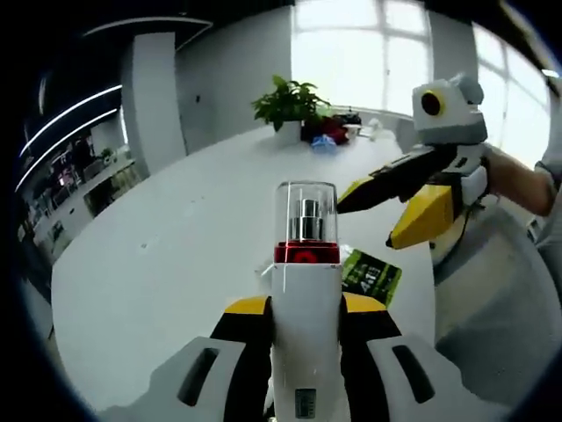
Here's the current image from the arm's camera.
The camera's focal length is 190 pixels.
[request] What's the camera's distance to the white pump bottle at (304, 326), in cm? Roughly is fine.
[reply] The camera sees the white pump bottle at (304, 326) at a depth of 9 cm.
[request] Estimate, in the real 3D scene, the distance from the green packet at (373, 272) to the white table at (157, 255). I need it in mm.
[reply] The distance from the green packet at (373, 272) to the white table at (157, 255) is 427 mm.
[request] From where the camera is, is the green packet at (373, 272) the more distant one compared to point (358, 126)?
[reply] no
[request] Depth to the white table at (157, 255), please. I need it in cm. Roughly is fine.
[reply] Along the camera's viewing axis, the white table at (157, 255) is 31 cm out.
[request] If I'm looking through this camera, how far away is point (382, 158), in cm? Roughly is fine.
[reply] Point (382, 158) lies at roughly 73 cm from the camera.
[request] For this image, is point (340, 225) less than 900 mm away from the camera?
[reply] yes
